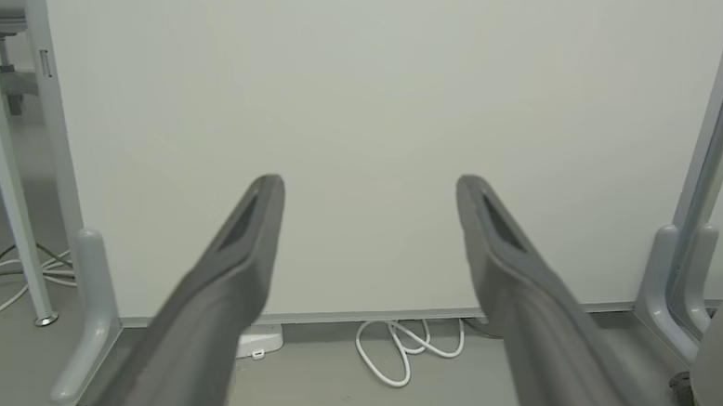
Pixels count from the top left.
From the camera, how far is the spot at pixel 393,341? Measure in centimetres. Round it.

approx. 85 cm

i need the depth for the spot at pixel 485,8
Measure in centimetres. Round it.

approx. 59 cm

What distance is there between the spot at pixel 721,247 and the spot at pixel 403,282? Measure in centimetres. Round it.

approx. 59 cm

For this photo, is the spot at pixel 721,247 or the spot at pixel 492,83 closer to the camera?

the spot at pixel 492,83

